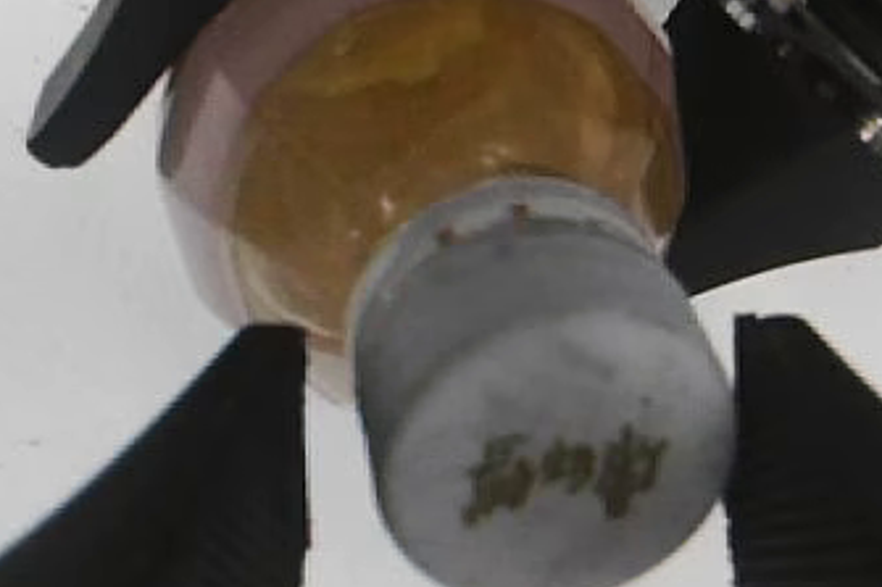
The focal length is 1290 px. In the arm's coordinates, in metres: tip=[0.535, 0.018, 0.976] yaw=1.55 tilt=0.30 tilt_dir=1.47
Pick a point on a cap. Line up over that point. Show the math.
Cap: at (527, 427)
Going straight down, the gripper lands at: (528, 426)
Gap right in the picture ≈ -0.006 m
Gap up in the picture ≈ 0.013 m
Picture right, in the arm's axes = (cos(yaw), sin(yaw)) = (cos(1.55), sin(1.55)) = (0.021, 1.000)
Picture up, in the arm's axes = (-sin(yaw), cos(yaw)) = (-1.000, 0.021)
Move = gap right × picture right + gap up × picture up = -0.006 × (0.021, 1.000) + 0.013 × (-1.000, 0.021) = (-0.013, -0.006) m
Target = tip + move = (0.535, 0.018) + (-0.013, -0.006) = (0.522, 0.012) m
Distance to move = √((-0.013)² + (-0.006)²) = 0.014 m
Lined up before moving (within 0.02 m)? 0.014 < 0.02, so yes
